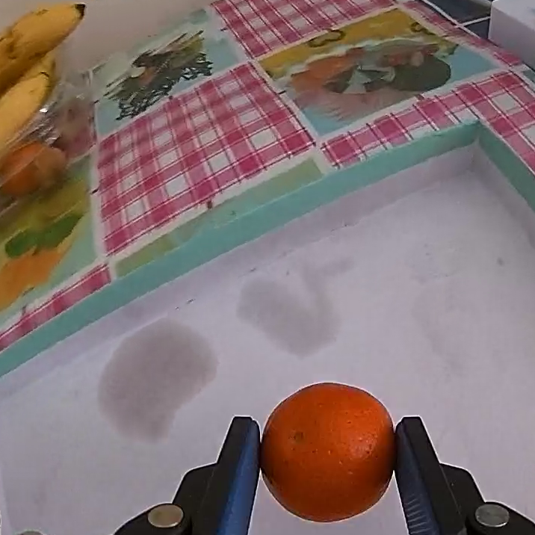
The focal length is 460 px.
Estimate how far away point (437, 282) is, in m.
0.18
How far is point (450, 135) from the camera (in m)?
0.18
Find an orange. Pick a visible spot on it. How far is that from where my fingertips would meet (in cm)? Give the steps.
Where the fingertips would meet: at (326, 438), depth ≈ 12.9 cm
Orange: at (330, 438), depth ≈ 10.8 cm
Forward = object depth − fingertip depth = 10.8 − 12.9 = -2.1 cm
Right of the fingertips ≈ 0.1 cm
Down from the fingertips ≈ -0.6 cm
Distance = √(forward² + right² + down²) = √((-2.1)² + 0.1² + (-0.6)²) = 2.2 cm
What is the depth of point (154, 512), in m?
0.08
